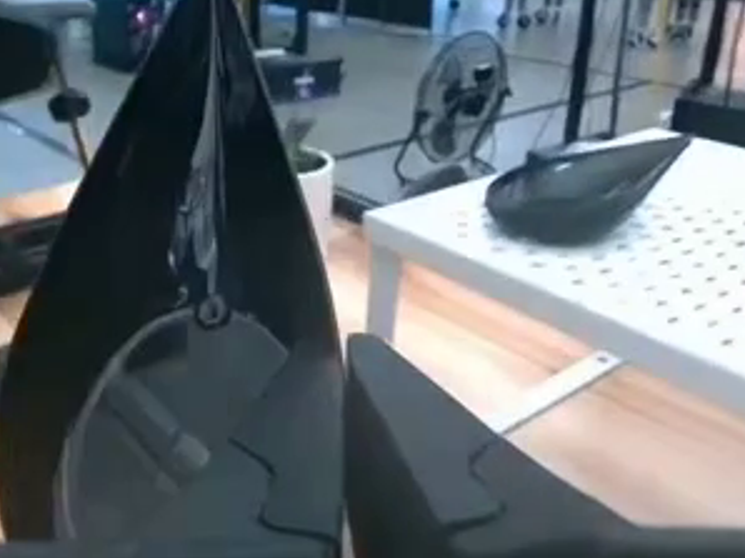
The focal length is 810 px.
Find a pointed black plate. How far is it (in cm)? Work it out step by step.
Location: (563, 198)
Opposite edges: (489, 210), (657, 182)
Size in pixels = √((657 − 489)² + (210 − 182)²) = 170 px
Actual size ≈ 6.6 cm
Depth = focal length × actual size ÷ size in pixels = 810 × 6.6 ÷ 170 = 31.4 cm
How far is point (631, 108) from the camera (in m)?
3.398
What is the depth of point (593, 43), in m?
3.510
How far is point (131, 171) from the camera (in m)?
0.125
